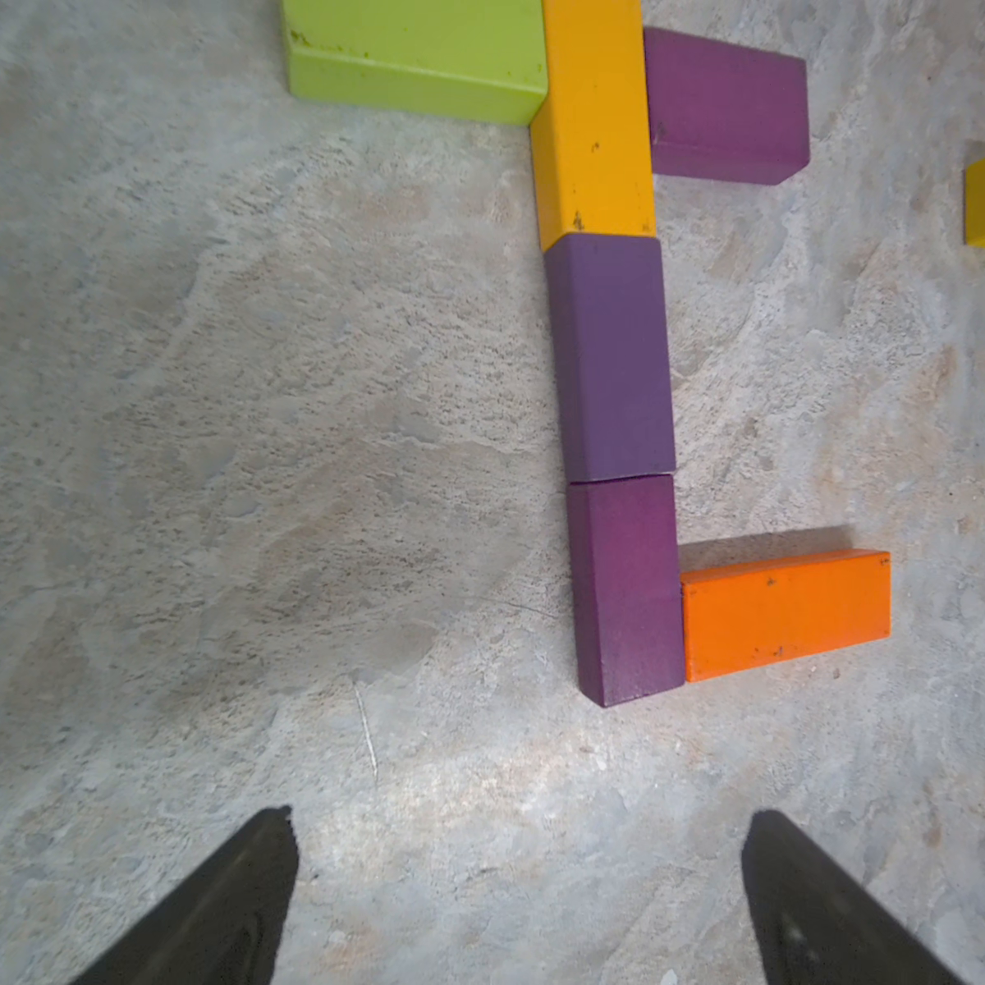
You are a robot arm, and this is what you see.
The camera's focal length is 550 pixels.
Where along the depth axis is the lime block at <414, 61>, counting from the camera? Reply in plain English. The distance between the lens and the lime block at <414, 61> is 12.2 cm.
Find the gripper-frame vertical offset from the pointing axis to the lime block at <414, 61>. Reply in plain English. The up/down offset of the lime block at <414, 61> from the tool axis, in the tool frame, is 11.8 cm up.
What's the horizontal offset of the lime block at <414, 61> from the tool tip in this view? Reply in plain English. The TCP must translate sideways to align with the lime block at <414, 61>, by 2.4 cm left.
